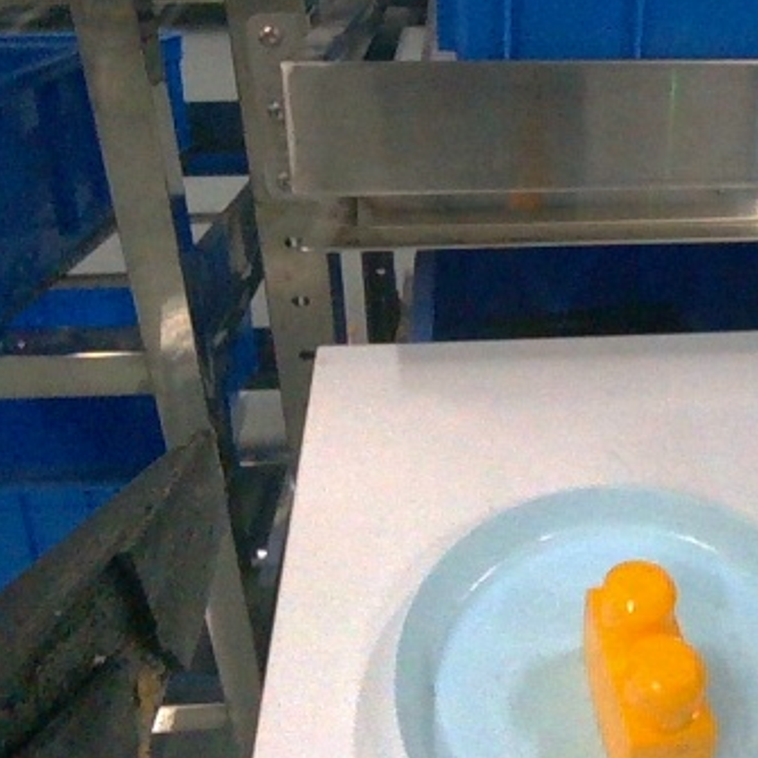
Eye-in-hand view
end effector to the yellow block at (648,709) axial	10.5 cm
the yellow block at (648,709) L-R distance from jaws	3.6 cm right
